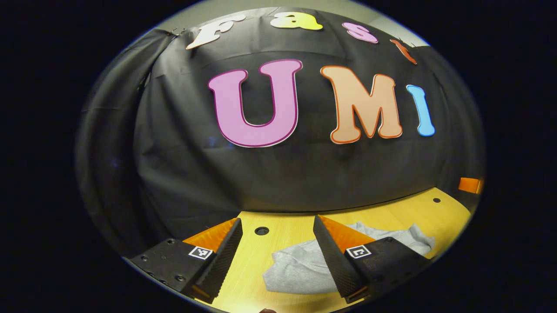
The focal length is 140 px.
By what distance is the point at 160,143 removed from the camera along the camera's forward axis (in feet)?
1.35

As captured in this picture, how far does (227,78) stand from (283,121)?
27.1 centimetres

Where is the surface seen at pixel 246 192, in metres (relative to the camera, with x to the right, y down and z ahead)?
(-0.118, 0.142, 0.488)

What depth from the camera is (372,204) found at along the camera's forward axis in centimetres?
44.3

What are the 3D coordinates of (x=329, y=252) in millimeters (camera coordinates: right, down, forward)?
(38, 79, 75)

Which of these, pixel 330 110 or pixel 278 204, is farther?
pixel 278 204

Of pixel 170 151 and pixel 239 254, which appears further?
pixel 170 151

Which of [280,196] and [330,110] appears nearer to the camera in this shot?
[330,110]

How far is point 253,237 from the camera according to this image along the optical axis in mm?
410

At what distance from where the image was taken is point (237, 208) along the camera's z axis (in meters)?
0.53

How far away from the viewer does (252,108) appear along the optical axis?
41.2cm

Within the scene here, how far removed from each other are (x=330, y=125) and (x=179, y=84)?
61.2cm

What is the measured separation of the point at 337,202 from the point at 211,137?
20.67 inches

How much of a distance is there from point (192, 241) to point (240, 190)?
42.8cm

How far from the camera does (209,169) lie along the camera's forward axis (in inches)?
18.22

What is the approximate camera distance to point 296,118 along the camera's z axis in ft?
1.31

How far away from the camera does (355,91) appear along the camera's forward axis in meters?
0.37
